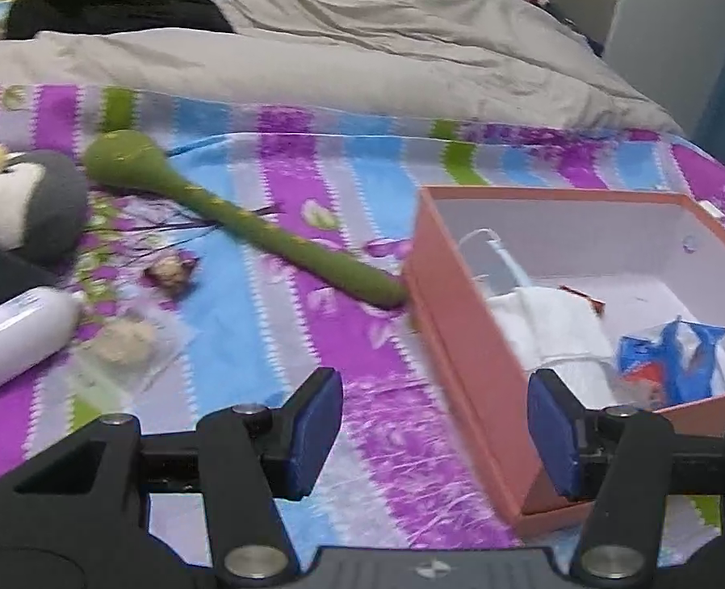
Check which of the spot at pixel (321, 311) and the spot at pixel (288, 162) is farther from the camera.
spot at pixel (288, 162)
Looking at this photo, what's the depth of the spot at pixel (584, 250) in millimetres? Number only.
644
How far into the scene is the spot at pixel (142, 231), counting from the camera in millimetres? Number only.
628
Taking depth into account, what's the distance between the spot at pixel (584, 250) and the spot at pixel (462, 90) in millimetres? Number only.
374
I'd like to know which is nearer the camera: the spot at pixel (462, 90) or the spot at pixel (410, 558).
spot at pixel (410, 558)
